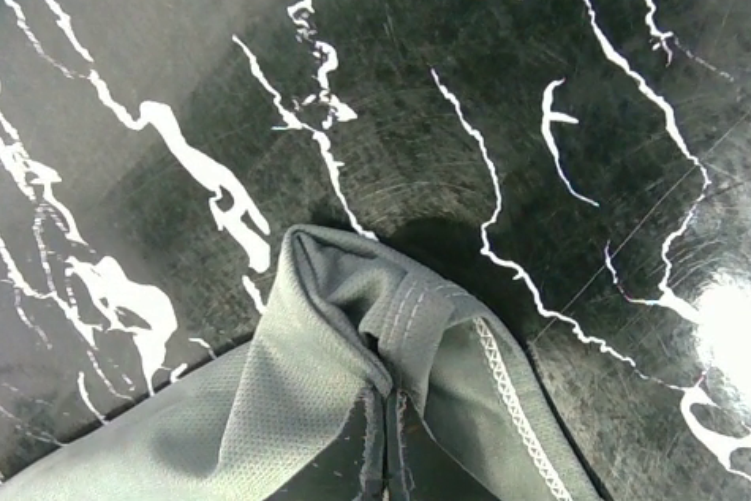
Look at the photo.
Distance from the fingertips to the grey cloth at (230, 432): 0.053m.
